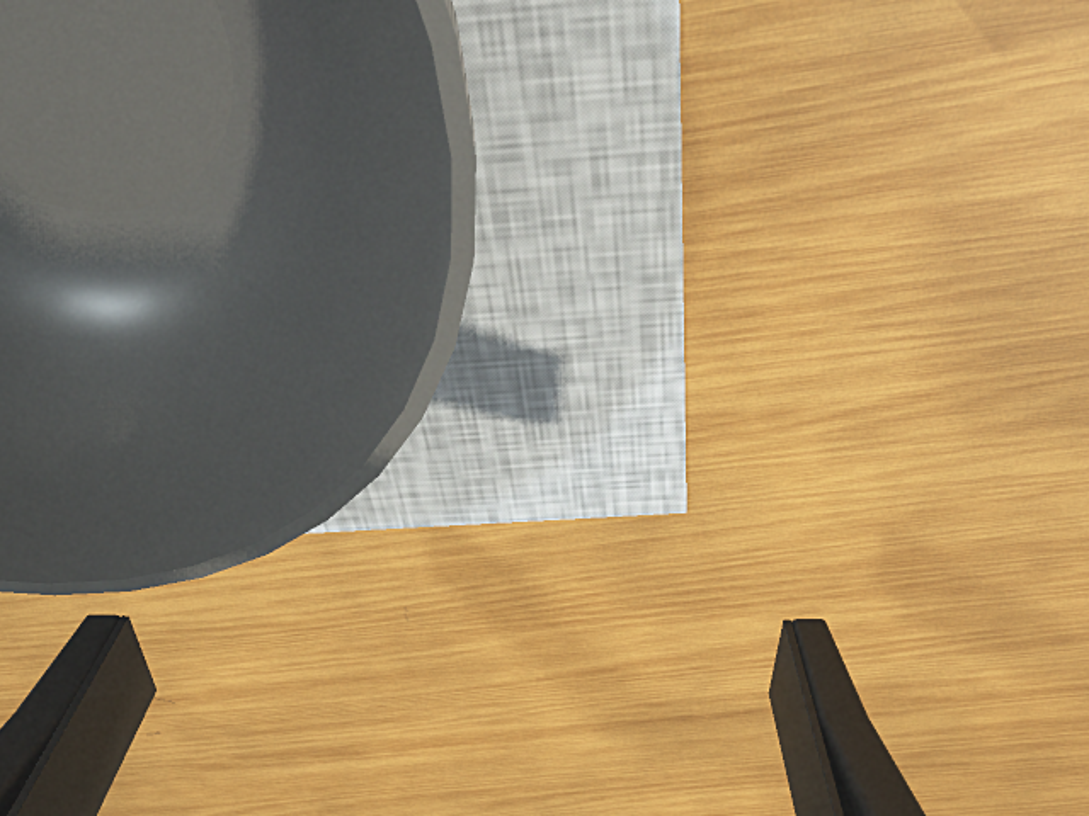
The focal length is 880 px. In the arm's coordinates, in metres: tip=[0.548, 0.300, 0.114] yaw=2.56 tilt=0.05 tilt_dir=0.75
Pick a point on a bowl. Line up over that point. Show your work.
Bowl: pixel (147, 277)
Going straight down, the gripper lands at: (494, 419)
Offset right in the picture ≈ -0.067 m
Offset up in the picture ≈ 0.038 m
Picture right, in the arm's axes = (cos(yaw), sin(yaw)) = (cos(2.56), sin(2.56)) = (-0.836, 0.549)
Picture up, in the arm's axes = (-sin(yaw), cos(yaw)) = (-0.549, -0.836)
Move = offset right · picture right + offset up · picture up = -0.067 · (-0.836, 0.549) + 0.038 · (-0.549, -0.836) = (0.035, -0.069) m
Goal = tip + move = (0.548, 0.300) + (0.035, -0.069) = (0.583, 0.231) m
Length of the move = √(0.035² + (-0.069)²) = 0.077 m
Lined up before moving (within 0.02 m)? 0.077 ≥ 0.02, so no
